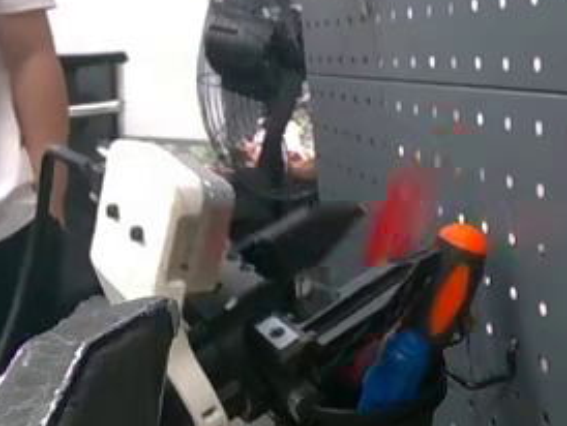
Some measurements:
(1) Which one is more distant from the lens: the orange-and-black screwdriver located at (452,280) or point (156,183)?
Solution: the orange-and-black screwdriver located at (452,280)
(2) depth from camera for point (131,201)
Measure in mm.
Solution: roughly 271 millimeters
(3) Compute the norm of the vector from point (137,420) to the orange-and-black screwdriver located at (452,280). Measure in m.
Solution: roughly 0.271 meters
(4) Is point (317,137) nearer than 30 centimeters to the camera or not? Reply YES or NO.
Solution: NO
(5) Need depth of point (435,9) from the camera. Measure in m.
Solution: roughly 0.386 meters
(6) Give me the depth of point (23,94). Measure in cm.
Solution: roughly 104.7 centimeters
